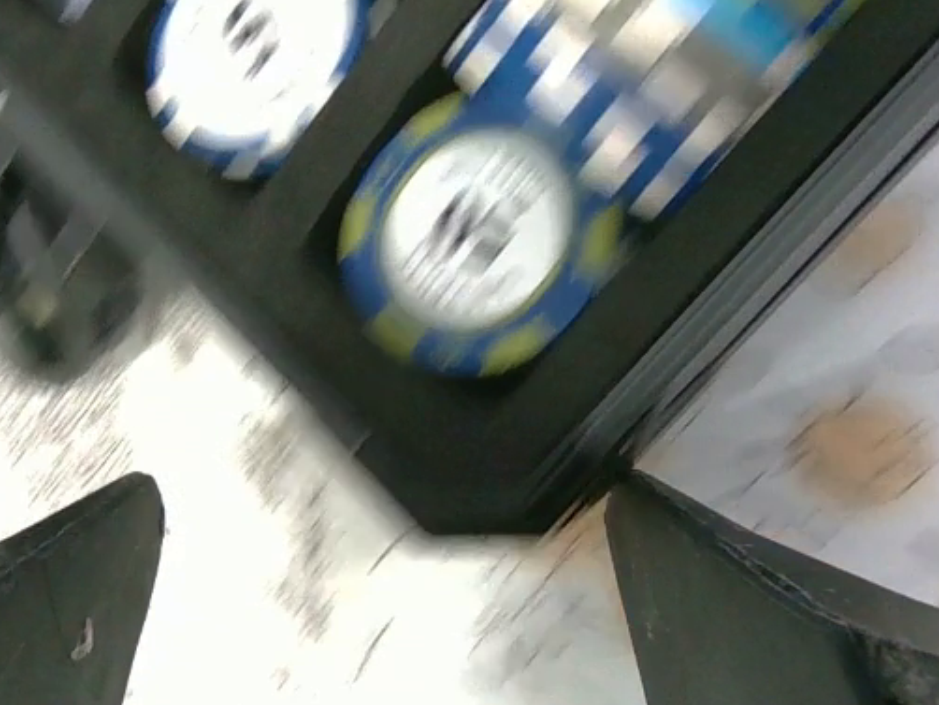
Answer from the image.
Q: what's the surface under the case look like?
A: Pale, mottled surface with tan and grey patches
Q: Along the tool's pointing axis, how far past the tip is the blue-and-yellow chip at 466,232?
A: Roughly 0.9 centimeters.
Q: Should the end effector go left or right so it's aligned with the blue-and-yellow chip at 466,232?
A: Right.
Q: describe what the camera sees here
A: A blurry close-up of the corner of a black case holding poker chips in slots, with dark gripper fingers at the bottom left and right.
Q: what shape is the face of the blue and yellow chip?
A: Its face is round.
